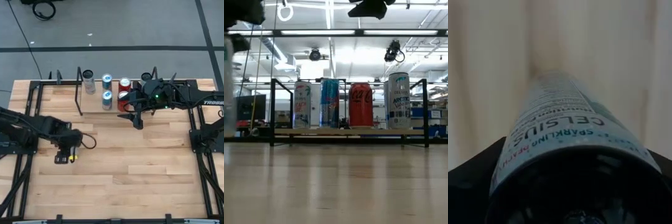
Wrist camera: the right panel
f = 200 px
Along the camera's viewing axis, the can @ [564, 134] is 6 cm out.
The point at [551, 82] lies at a distance from the can @ [564, 134] of about 9 cm.
The z-distance from the camera to the point at [551, 82] is 15 cm.
